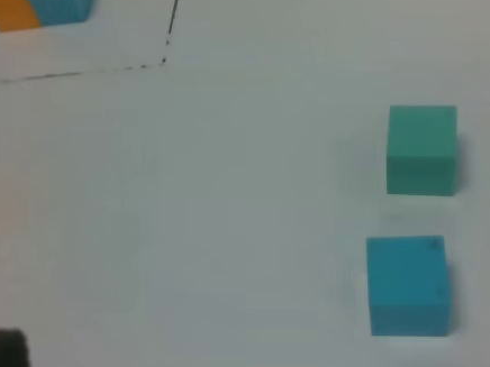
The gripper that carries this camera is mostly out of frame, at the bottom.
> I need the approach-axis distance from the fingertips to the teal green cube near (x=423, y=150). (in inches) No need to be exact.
About 11 inches along the axis.
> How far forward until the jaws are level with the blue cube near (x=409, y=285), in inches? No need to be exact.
Looks like 8 inches.
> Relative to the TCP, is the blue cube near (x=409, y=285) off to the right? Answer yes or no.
yes
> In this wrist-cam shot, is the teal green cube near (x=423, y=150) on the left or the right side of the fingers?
right
